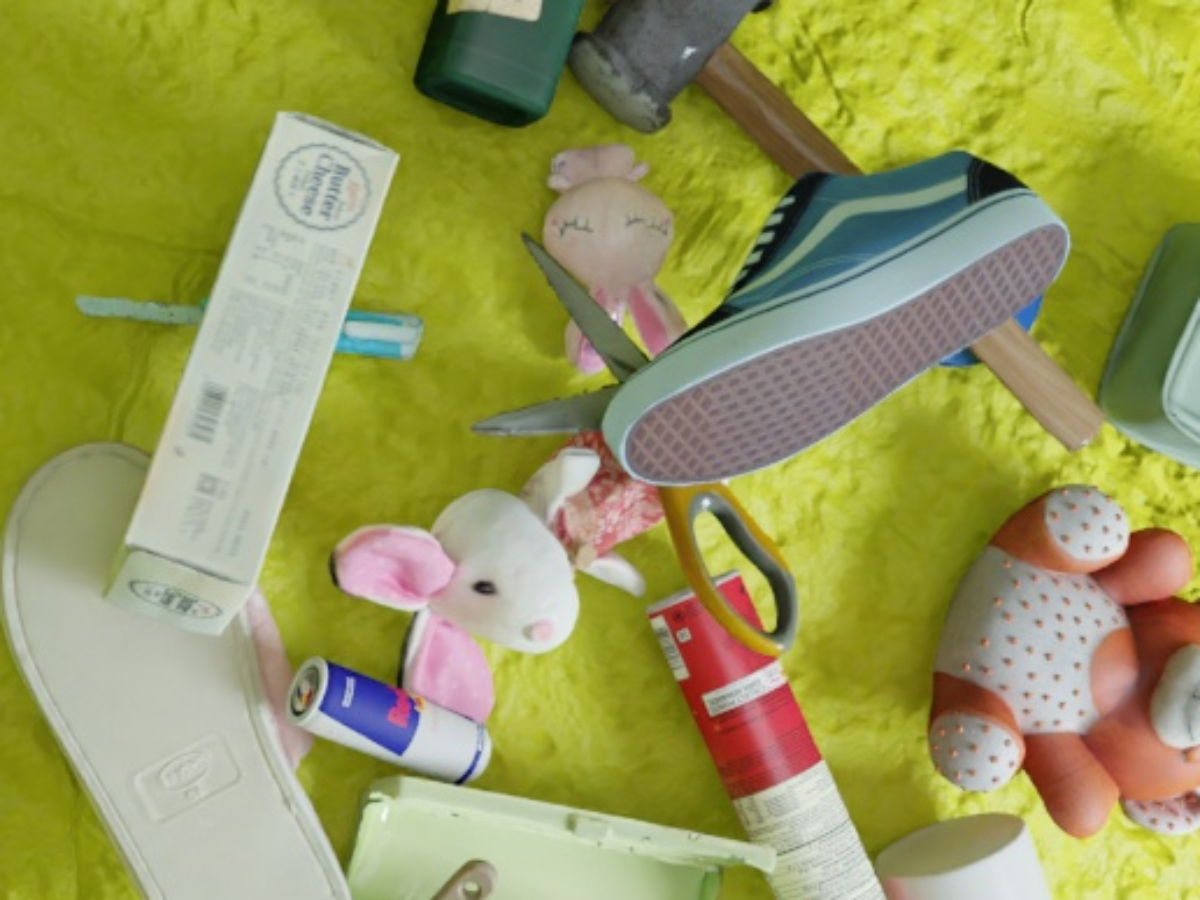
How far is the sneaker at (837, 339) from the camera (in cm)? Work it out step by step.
Edge pixels: (614, 451), (1028, 186)
Physical size across the line of sight: about 22.4 cm
Size in pixels = sqrt((1028 - 614)^2 + (451 - 186)^2) = 492 px
Focal length: about 2130 px
Depth = focal length * physical size / size in pixels = 2130 * 22.4 / 492 = 97.0 cm
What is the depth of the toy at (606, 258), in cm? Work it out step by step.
Edge pixels: (600, 144), (648, 353)
Physical size across the line of sight: about 10.3 cm
Size in pixels = sqrt((648 - 600)^2 + (353 - 144)^2) = 214 px
Depth = focal length * physical size / size in pixels = 2130 * 10.3 / 214 = 102.5 cm
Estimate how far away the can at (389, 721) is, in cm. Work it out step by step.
Edge pixels: (288, 686), (489, 761)
Physical size across the line of sight: about 9.7 cm
Size in pixels = sqrt((489 - 288)^2 + (761 - 686)^2) = 215 px
Depth = focal length * physical size / size in pixels = 2130 * 9.7 / 215 = 96.1 cm
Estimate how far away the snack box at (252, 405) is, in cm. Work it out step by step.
Edge pixels: (338, 128), (169, 620)
Physical size across the line of sight: about 22.5 cm
Size in pixels = sqrt((338 - 169)^2 + (620 - 128)^2) = 520 px
Depth = focal length * physical size / size in pixels = 2130 * 22.5 / 520 = 92.2 cm
